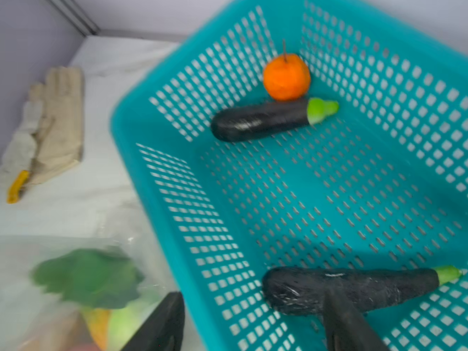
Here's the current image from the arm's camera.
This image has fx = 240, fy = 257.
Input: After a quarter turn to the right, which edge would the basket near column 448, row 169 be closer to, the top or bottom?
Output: Bottom.
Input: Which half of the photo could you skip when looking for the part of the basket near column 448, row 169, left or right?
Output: Left.
